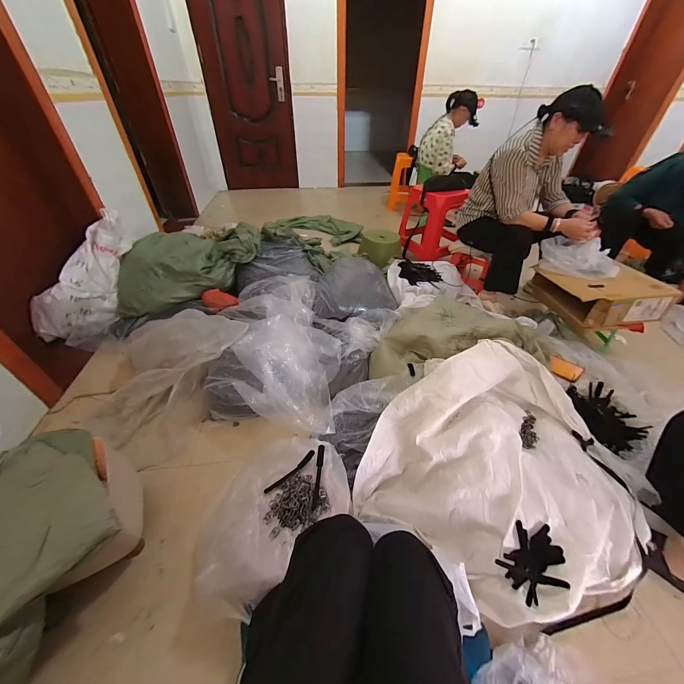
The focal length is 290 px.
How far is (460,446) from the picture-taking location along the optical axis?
0.796 m

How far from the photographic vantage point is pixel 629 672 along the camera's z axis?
0.625m

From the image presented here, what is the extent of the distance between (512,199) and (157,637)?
1829 millimetres

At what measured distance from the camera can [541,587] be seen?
59.1 centimetres

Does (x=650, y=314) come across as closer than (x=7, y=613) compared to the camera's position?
No

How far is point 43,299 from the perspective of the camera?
116.0cm

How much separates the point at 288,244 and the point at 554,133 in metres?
1.345

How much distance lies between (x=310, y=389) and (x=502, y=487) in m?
0.616

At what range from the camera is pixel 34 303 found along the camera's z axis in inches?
46.42

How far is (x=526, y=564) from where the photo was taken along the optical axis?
2.022 feet

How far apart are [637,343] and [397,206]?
1.977m

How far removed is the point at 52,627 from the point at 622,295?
189.9 cm

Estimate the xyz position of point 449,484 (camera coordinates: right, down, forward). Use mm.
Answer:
(277, 370, 745)

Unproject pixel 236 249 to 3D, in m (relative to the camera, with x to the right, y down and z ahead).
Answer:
(-0.561, -0.491, 1.526)

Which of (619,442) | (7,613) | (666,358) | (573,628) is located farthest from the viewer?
(666,358)

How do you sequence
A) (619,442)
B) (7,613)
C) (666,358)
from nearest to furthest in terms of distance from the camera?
1. (7,613)
2. (619,442)
3. (666,358)

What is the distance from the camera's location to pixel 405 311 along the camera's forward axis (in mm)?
1298

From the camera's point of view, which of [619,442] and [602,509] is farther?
[619,442]

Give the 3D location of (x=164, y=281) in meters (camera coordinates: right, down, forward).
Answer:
(-0.850, -0.290, 1.379)

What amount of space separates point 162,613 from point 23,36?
2056 mm

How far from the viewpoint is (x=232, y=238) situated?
1659 millimetres

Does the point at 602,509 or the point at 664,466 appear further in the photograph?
the point at 664,466

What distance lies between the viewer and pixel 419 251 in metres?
1.784
